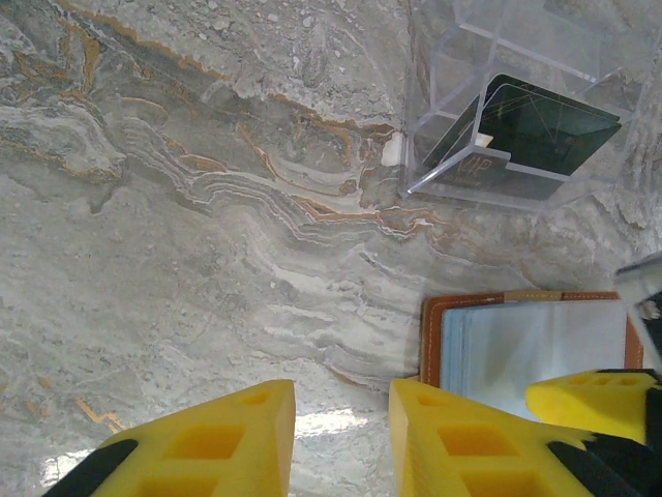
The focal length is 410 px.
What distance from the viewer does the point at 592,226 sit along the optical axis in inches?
10.79

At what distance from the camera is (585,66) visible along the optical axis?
0.850 feet

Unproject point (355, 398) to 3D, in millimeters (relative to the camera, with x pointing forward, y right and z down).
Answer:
(199, 9, 73)

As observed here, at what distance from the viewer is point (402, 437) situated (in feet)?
0.249

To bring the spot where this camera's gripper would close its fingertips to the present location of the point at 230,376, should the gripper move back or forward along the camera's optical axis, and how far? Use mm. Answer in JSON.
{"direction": "forward", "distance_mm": 78}

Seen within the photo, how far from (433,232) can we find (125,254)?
0.145 m

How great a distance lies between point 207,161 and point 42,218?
6.0 centimetres

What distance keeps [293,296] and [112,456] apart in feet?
0.404

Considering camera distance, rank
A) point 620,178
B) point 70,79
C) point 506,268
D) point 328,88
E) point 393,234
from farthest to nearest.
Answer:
1. point 620,178
2. point 506,268
3. point 393,234
4. point 328,88
5. point 70,79

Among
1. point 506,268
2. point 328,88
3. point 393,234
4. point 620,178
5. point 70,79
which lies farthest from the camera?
point 620,178

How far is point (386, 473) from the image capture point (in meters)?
0.210

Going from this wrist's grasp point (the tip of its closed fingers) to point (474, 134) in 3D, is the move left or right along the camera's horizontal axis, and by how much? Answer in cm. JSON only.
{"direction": "right", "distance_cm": 5.4}

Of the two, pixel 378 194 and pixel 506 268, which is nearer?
pixel 378 194

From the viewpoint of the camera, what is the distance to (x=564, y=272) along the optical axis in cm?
26.4

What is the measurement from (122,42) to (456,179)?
5.88 inches

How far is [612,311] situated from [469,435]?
0.255m

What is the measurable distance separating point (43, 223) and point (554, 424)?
9.79 inches

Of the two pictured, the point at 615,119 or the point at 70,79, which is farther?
the point at 615,119

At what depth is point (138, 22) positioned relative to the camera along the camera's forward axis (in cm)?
14.7

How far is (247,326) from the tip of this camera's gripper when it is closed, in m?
0.089

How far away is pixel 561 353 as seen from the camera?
0.246 meters

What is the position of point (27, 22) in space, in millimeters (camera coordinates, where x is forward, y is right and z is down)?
(133, -102, -75)

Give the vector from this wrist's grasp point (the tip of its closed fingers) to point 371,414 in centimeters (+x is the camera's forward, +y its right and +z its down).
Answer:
(11.1, 1.7, 4.8)

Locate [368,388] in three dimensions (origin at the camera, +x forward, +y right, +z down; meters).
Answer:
(0.202, 0.016, 0.069)

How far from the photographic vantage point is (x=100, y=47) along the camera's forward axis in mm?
143

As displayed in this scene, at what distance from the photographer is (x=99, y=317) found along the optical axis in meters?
0.148
